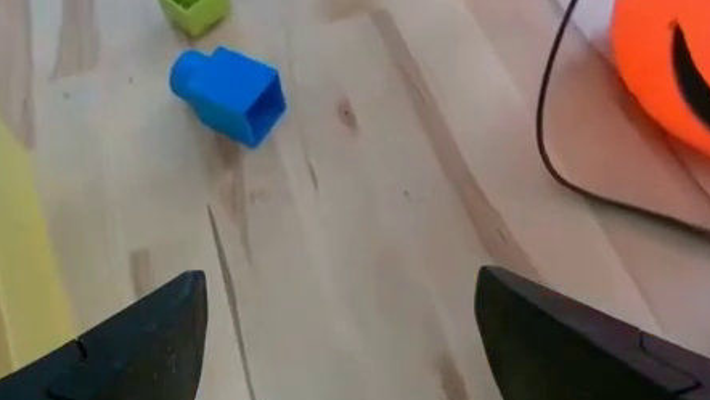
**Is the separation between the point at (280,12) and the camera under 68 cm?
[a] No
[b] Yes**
b

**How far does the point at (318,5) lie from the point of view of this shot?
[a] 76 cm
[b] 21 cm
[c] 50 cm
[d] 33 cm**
d

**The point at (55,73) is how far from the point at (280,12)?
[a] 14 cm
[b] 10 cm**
a

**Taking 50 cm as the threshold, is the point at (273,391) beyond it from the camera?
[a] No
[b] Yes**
a

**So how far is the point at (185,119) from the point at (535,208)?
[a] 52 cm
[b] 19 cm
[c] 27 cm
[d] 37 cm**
b

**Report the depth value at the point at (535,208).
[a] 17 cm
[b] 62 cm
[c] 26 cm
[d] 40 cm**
c

